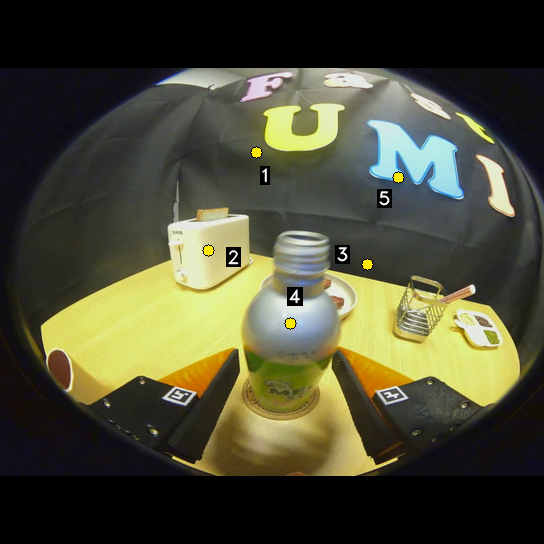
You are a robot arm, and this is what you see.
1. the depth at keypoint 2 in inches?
Roughly 15.2 inches.
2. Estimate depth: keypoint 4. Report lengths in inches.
Roughly 3.3 inches.
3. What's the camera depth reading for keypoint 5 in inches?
Roughly 15.1 inches.
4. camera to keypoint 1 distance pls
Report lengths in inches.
Roughly 22.8 inches.
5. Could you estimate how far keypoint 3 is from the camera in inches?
Roughly 21.0 inches.
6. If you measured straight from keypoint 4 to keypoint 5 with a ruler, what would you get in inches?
Roughly 23.0 inches.
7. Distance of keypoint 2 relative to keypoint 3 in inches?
Roughly 18.2 inches.
